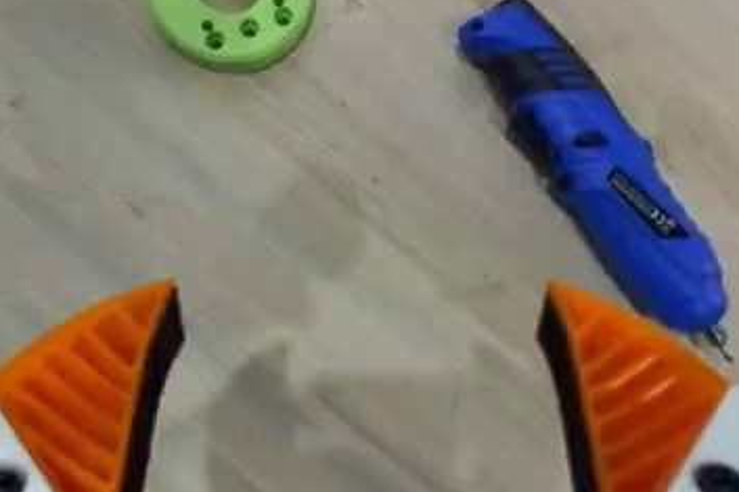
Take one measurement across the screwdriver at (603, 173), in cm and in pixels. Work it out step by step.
Real size ≈ 22.4 cm
Edges: (486, 11), (725, 341)
Size in the image = sqrt((725 - 486)^2 + (341 - 11)^2) = 407 px
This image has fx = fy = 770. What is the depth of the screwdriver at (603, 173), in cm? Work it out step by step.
Depth = focal length * real size / size in the image = 770 * 22.4 / 407 = 42.4 cm
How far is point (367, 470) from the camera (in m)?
0.41
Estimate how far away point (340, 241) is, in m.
0.42
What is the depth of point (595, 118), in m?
0.39
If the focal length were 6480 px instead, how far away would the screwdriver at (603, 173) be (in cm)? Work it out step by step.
Depth = focal length * real size / size in the image = 6480 * 22.4 / 407 = 356.6 cm
